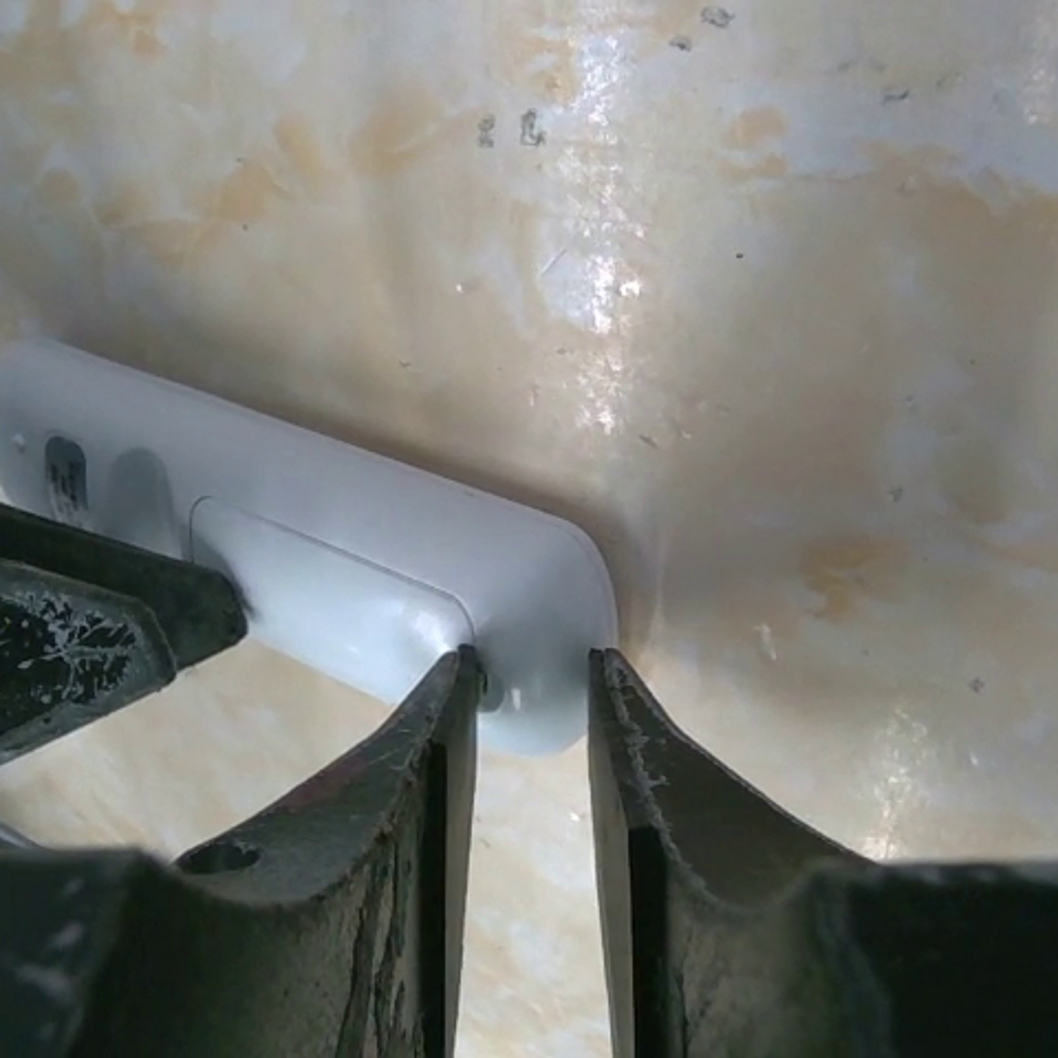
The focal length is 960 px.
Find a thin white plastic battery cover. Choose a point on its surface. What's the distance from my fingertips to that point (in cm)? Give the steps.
Where the fingertips would meet: at (532, 667), depth ≈ 14.9 cm
Thin white plastic battery cover: at (391, 567), depth ≈ 14.8 cm
Forward = object depth - fingertip depth = 14.8 - 14.9 = -0.1 cm
Right of the fingertips ≈ -2.2 cm
Down from the fingertips ≈ -1.5 cm
Total distance = sqrt(forward^2 + right^2 + down^2) = sqrt((-0.1)^2 + (-2.2)^2 + (-1.5)^2) = 2.7 cm
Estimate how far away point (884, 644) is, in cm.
13.4
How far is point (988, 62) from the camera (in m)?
0.10
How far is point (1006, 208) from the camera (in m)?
0.10
